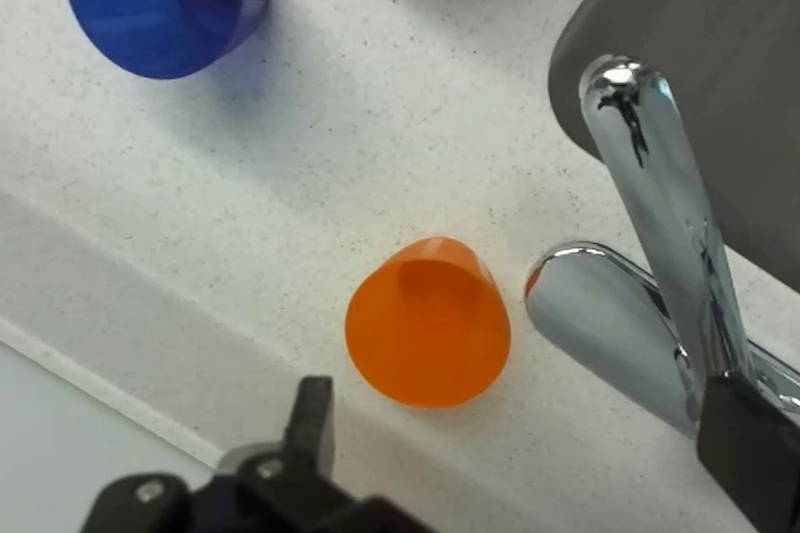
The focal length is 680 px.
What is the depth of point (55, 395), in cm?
33.8
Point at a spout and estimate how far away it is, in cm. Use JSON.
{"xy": [664, 189], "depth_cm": 22.2}
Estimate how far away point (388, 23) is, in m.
0.347
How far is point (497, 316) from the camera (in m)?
0.316
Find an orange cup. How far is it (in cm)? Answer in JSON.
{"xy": [429, 333], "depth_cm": 37.6}
